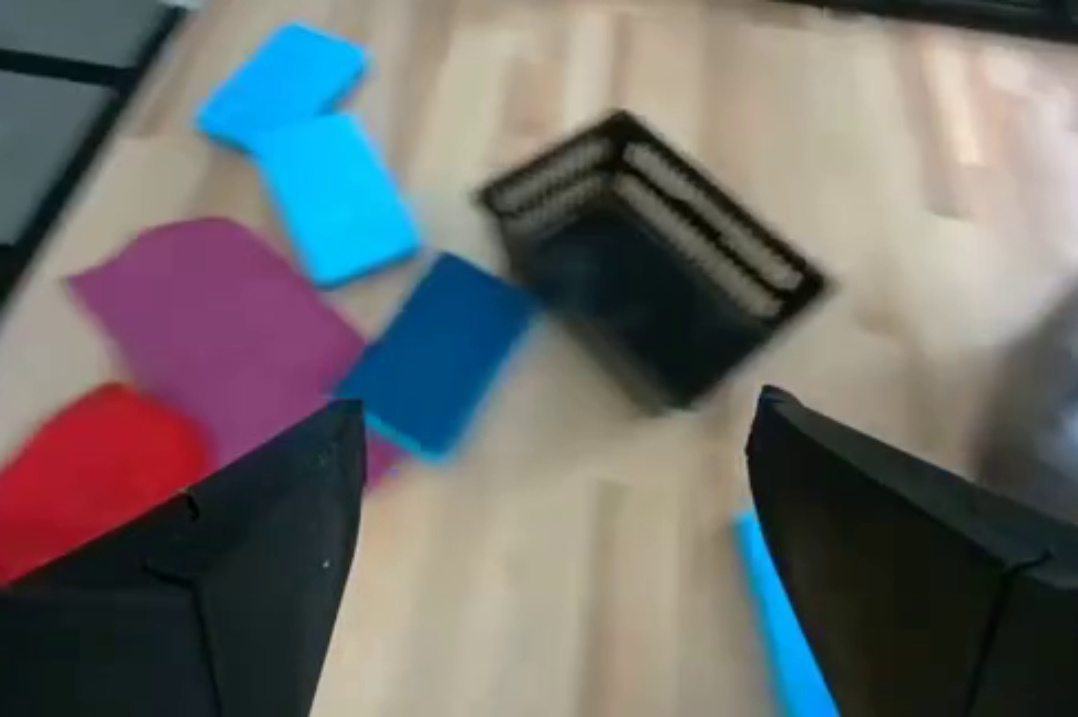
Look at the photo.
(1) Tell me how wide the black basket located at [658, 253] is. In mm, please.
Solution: approximately 109 millimeters
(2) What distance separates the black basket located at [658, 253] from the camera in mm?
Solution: approximately 420 millimeters
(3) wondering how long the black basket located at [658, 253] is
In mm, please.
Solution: approximately 155 millimeters
